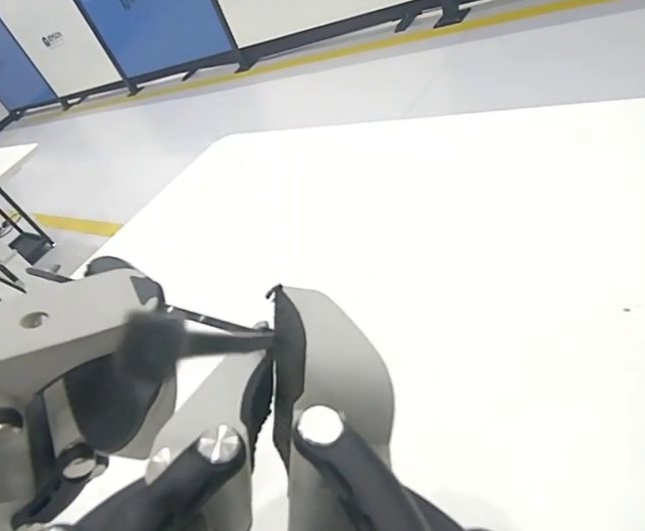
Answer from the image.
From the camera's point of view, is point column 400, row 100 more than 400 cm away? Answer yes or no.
No

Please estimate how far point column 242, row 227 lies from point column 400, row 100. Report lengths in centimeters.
Just about 165.0 cm.

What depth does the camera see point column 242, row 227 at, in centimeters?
Close to 48.7 cm.

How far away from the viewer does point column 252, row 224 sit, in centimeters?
48.6 cm or so.

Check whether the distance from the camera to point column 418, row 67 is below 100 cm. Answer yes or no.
No

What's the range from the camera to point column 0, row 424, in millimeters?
99 mm, roughly.

